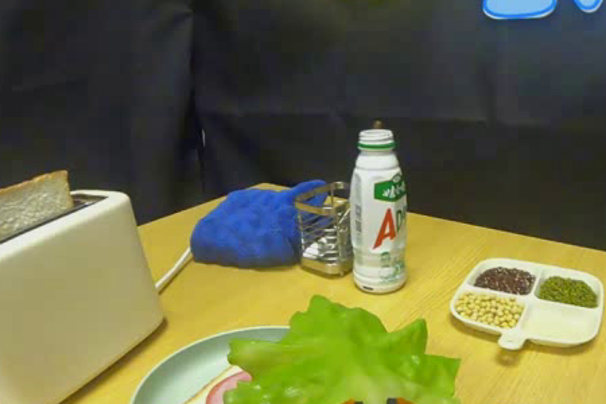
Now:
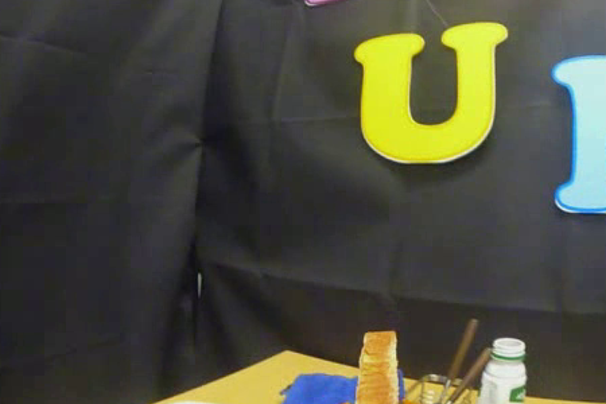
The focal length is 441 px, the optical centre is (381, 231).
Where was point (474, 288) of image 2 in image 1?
[412, 102]
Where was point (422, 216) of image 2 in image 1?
[365, 43]
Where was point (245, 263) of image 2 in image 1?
[232, 111]
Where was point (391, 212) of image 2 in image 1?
[339, 40]
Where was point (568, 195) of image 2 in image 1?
[496, 3]
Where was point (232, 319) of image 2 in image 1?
[225, 163]
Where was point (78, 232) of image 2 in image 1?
[81, 105]
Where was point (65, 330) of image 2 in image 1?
hidden
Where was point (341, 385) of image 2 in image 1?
[268, 200]
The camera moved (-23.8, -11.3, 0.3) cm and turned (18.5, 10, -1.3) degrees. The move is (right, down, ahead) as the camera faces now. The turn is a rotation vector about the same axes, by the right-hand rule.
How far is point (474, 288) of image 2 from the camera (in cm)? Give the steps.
In image 1: (412, 102)
Lens distortion: too large to triangulate
Estimated depth ≈ 75.5 cm
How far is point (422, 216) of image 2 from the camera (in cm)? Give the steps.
In image 1: (365, 43)
Lens distortion: too large to triangulate
Estimated depth ≈ 81.5 cm
